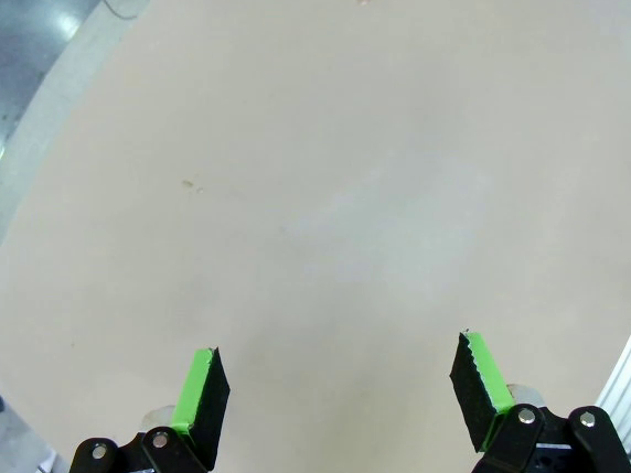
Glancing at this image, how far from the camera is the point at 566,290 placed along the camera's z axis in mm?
309

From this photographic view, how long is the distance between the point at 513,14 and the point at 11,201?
175.3cm

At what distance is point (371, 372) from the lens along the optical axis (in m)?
0.32

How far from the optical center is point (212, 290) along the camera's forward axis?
33.1 cm

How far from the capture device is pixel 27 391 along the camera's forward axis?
33.6 cm

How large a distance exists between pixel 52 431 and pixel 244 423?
0.753 feet

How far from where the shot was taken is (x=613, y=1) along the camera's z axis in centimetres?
32.8

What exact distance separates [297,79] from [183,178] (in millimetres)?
134

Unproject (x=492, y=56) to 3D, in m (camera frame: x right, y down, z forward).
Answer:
(0.169, -0.174, 0.332)

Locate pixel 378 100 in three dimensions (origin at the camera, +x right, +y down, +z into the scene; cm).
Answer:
(5.5, -11.9, 33.5)

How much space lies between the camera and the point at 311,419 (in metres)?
0.32

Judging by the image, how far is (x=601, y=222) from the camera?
1.020ft

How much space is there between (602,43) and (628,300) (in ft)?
0.92

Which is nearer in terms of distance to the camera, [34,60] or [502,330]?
[502,330]

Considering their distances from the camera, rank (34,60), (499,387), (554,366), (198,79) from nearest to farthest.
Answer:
(499,387) < (554,366) < (198,79) < (34,60)

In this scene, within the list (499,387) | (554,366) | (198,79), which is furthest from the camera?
(198,79)

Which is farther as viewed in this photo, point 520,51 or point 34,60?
point 34,60

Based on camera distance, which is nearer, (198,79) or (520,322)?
(520,322)

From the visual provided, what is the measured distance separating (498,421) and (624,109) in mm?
401

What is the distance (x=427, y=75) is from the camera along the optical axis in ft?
1.10

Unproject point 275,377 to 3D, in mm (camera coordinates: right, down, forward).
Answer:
(-34, 119, 321)

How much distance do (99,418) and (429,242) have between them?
35.6 cm

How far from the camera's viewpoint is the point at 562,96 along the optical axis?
1.061 feet
